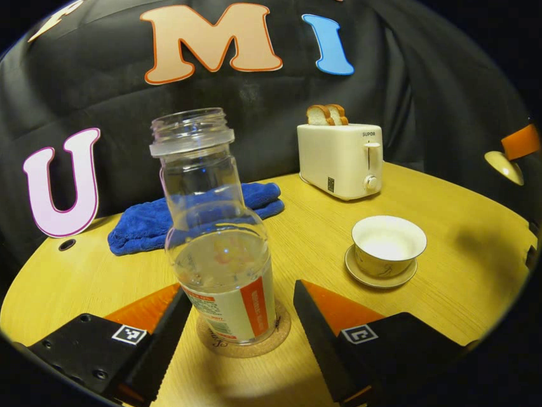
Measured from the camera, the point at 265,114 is 48.3 centimeters away.
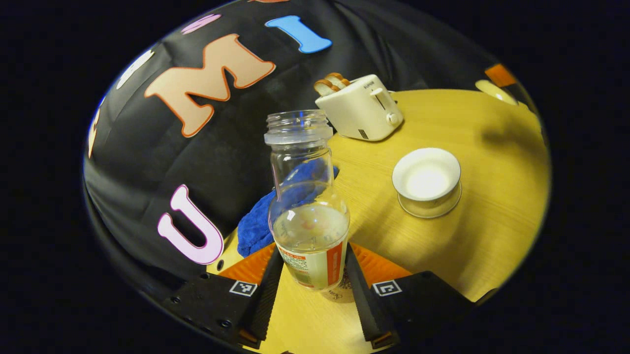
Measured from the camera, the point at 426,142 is 25.0 centimeters away.
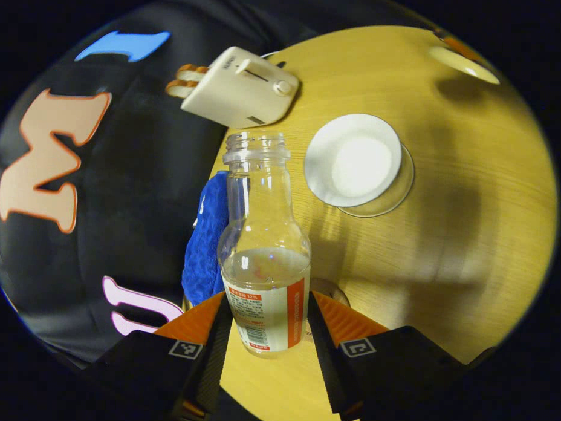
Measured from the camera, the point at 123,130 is 29.4 centimeters away.
